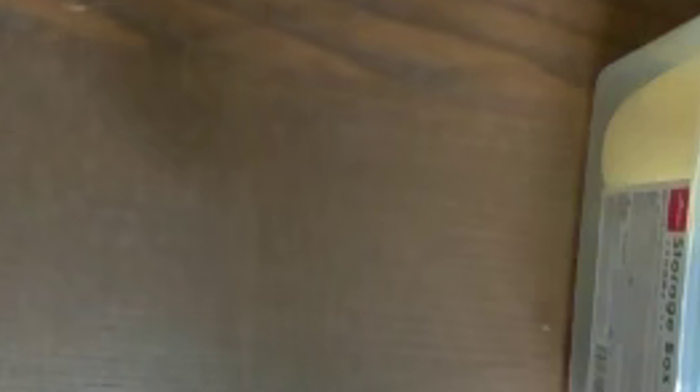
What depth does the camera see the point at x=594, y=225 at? 29.3 cm
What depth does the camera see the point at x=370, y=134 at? 30.3 cm
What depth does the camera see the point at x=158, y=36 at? 28.9 cm
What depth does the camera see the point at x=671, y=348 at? 20.4 cm
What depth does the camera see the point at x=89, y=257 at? 28.2 cm
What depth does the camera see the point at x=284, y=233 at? 29.6 cm
